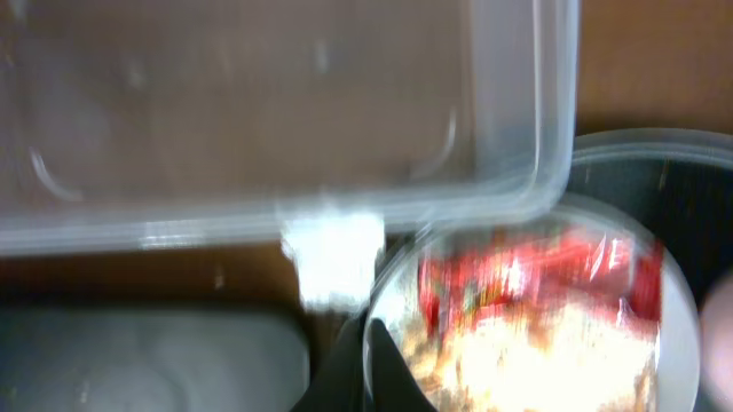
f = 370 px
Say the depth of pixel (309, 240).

Estimated at 0.237 metres.

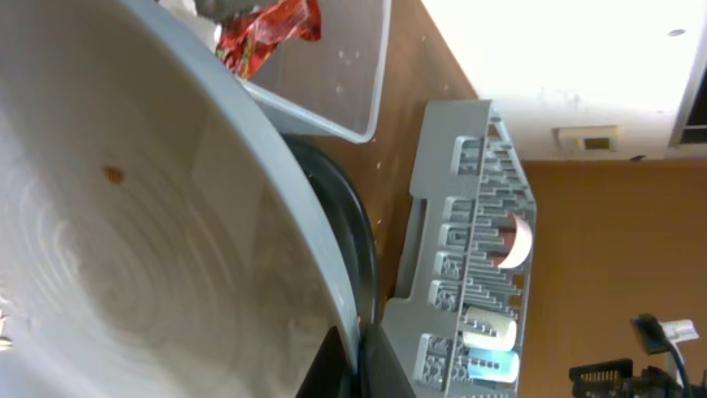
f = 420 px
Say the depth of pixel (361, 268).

Estimated at 0.505 metres.

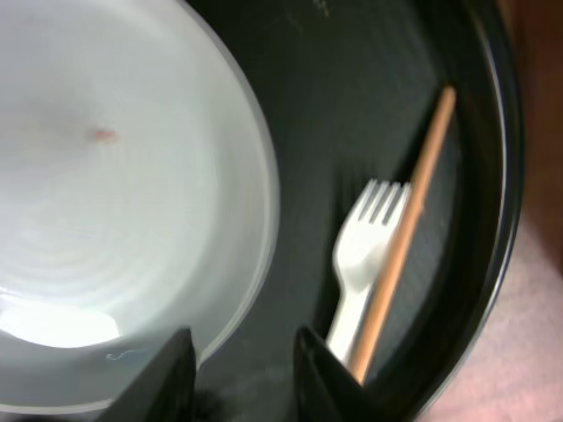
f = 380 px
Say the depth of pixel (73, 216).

Estimated at 0.157 metres.

